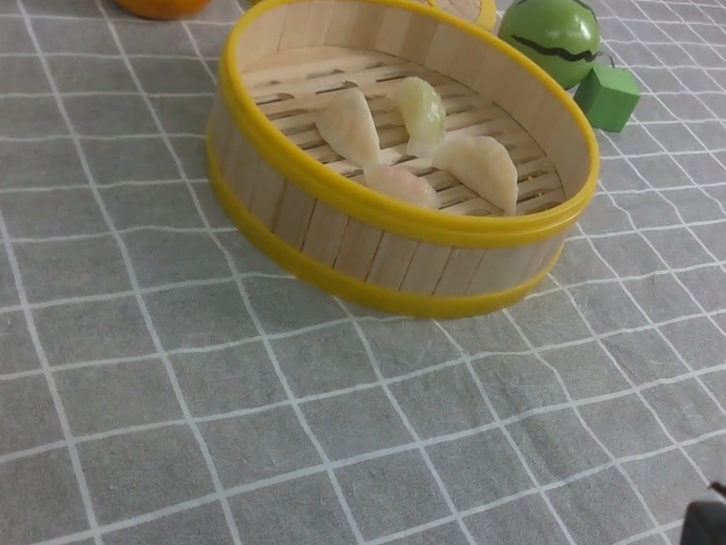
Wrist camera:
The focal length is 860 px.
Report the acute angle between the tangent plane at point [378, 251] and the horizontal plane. 90 deg
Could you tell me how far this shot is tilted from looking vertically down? 49 deg
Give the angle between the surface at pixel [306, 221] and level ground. 90 deg
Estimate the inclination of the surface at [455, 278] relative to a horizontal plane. 89 deg
